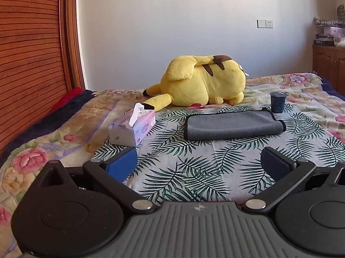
The estimated width of the yellow plush toy @ [201, 84] is 21.2 cm.
Measured from the camera, the closer of the pink tissue box @ [133, 129] and the grey towel @ [233, 124] is the pink tissue box.
distance from the pink tissue box @ [133, 129] to the dark blue cup @ [277, 101] is roughly 48.0 cm
From one end to the other, the yellow plush toy @ [201, 84] is roughly 44.2 cm.
Measured from the camera, the dark blue cup @ [277, 101] is 63.9 cm away.
